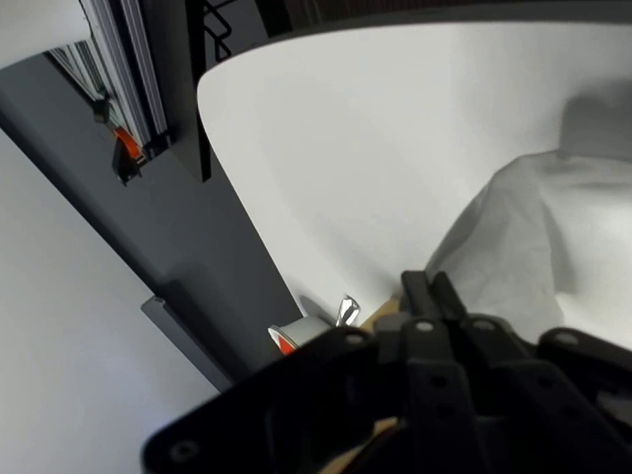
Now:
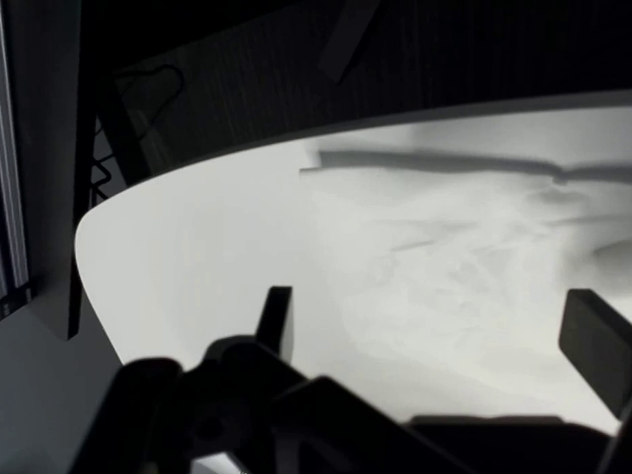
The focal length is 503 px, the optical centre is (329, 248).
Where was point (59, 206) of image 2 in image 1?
[180, 66]
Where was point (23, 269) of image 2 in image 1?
[162, 119]
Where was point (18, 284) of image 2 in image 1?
[159, 131]
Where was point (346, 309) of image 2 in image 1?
[418, 195]
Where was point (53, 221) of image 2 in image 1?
[177, 79]
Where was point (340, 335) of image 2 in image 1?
[414, 217]
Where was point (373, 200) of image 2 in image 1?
[439, 96]
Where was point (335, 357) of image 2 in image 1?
[410, 235]
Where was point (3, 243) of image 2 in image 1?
[142, 96]
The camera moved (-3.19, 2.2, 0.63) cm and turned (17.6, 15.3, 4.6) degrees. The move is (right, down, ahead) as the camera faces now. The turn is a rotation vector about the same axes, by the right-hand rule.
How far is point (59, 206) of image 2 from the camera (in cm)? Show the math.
Same point in image 1: (180, 66)
Lens distortion: small
With the camera's turn undone = (180, 66) rotated by (-17.6, -15.3, -4.6) degrees = (22, 235)
Disparity in x = 22 - 59 = -37 px
Pixels from centre = 22 - 329 = -307 px
Depth = (focal length * move right - pixels from centre * move ahead) / disparity = (503 * (-3.19) - (-307) * 0.63) / (-37) = (-1604.57 - (-193.41)) / (-37) = -1411.16 / (-37) = 38.1 cm
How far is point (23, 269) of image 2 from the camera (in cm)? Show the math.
Same point in image 1: (162, 119)
Lens distortion: small
With the camera's turn undone = (162, 119) rotated by (-17.6, -15.3, -4.6) degrees = (-4, 291)
Disparity in x = -4 - 23 = -27 px
Pixels from centre = -4 - 329 = -333 px
Depth = (focal length * move right - pixels from centre * move ahead) / disparity = (503 * (-3.19) - (-333) * 0.63) / (-27) = (-1604.57 - (-209.79)) / (-27) = -1394.78 / (-27) = 51.7 cm
